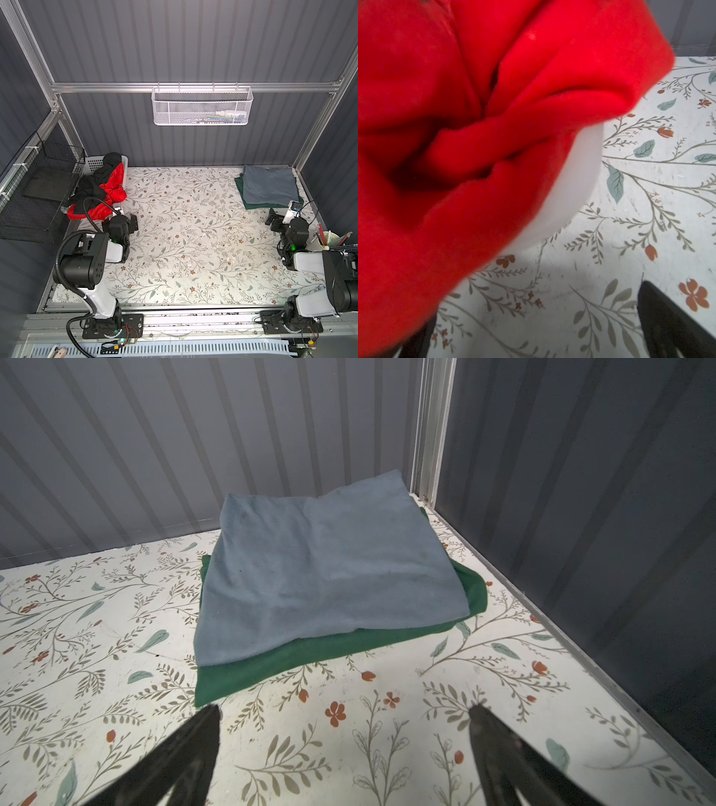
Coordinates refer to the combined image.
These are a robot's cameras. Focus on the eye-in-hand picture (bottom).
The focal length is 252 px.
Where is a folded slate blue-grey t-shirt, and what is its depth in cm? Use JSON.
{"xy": [328, 567], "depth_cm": 26.7}
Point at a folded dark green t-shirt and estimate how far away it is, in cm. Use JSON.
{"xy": [271, 669], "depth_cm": 21.6}
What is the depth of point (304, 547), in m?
0.290
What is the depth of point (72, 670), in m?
0.247
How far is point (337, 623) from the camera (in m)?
0.208
